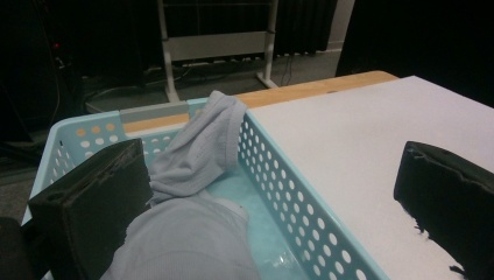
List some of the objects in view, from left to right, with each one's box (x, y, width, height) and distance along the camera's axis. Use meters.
1. black curtain: [0, 0, 82, 132]; 1.249 m
2. light blue plastic basket: [31, 99, 357, 181]; 0.249 m
3. black curtain: [45, 0, 116, 84]; 1.510 m
4. gray cloth garment: [101, 190, 159, 90]; 0.186 m
5. gray cloth garment: [148, 91, 99, 115]; 0.262 m
6. white metal stand: [157, 0, 121, 103]; 1.840 m
7. black curtain: [164, 0, 173, 55]; 2.344 m
8. black curtain: [337, 0, 157, 107]; 0.902 m

